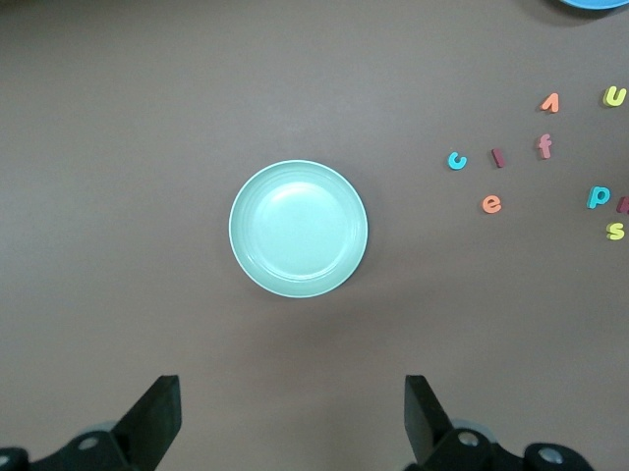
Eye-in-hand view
Check whether the plate @ (298, 218) sits less than 72 centimetres away from the jaw tips. Reply YES or NO.
Answer:
YES
